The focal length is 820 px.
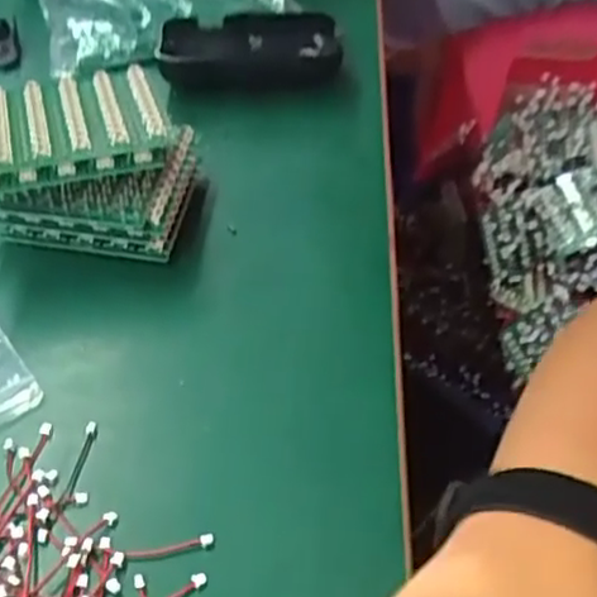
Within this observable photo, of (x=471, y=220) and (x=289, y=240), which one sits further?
(x=471, y=220)

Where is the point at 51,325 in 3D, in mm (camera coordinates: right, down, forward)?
(-120, 14, 385)

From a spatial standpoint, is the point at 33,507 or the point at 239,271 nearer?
the point at 33,507

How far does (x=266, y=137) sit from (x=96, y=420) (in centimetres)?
22.2

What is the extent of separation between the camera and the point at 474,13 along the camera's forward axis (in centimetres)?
119.4

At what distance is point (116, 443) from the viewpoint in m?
0.340

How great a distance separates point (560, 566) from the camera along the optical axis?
23.0 centimetres

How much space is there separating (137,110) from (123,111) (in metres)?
0.010

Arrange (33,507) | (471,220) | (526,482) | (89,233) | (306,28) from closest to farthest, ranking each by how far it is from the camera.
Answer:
1. (526,482)
2. (33,507)
3. (89,233)
4. (306,28)
5. (471,220)

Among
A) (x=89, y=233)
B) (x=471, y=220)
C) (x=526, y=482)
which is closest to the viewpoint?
(x=526, y=482)

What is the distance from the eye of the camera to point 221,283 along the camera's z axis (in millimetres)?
416

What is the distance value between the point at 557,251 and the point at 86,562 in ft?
2.295

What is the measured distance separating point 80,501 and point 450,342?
62.3 cm

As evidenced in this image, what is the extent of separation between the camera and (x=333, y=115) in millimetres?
514

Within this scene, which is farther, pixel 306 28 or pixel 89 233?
pixel 306 28

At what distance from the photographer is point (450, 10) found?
1.165 m

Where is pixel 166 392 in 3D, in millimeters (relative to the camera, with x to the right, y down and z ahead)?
(-60, 43, 360)

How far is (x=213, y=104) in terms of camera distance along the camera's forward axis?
1.708 feet

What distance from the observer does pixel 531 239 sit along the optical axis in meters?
0.882

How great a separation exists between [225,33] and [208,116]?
0.070m

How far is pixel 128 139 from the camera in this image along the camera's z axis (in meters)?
0.386

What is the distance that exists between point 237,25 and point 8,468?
0.343m

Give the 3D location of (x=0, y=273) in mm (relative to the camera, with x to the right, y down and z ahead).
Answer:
(-153, -12, 410)
